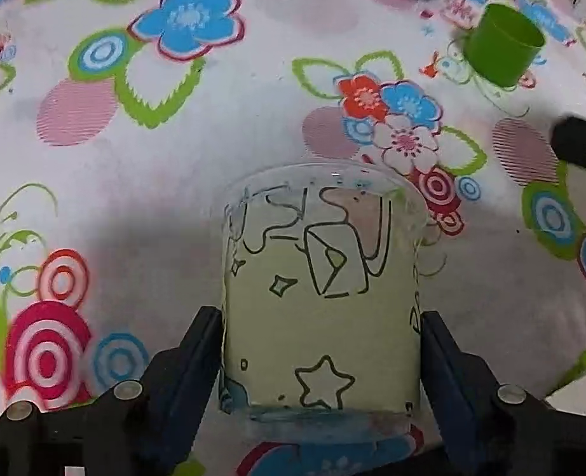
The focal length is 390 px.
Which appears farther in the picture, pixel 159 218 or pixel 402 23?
pixel 402 23

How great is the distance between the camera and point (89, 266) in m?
0.166

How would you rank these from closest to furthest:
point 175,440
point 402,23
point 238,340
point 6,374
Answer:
point 175,440
point 238,340
point 6,374
point 402,23

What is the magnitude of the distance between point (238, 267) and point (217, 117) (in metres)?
0.126

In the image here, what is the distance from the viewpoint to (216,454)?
14.0 centimetres

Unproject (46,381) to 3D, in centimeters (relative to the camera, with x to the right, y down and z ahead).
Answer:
(-11.1, 6.6, 14.2)

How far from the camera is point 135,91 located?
0.690ft

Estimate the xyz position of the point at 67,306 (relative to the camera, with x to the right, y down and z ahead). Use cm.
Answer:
(-10.4, 3.3, 15.7)

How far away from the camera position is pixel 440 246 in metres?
0.189

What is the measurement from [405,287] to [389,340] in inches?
0.66

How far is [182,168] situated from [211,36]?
4.28 inches

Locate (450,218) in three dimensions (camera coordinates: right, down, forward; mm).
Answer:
(84, -9, 196)

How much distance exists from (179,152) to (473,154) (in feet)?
0.560

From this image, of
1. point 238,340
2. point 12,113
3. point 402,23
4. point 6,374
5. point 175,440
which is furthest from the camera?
point 402,23

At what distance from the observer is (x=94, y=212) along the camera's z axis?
6.97 inches

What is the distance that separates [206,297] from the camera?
0.167 m

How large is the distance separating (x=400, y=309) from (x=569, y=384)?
5.80 inches

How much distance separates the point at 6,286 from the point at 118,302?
2.55 inches

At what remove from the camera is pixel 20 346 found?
0.478 ft

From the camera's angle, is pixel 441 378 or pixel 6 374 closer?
pixel 441 378

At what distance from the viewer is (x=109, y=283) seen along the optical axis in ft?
0.539

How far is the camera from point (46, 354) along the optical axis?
0.146 m

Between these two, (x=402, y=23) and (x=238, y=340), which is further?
(x=402, y=23)
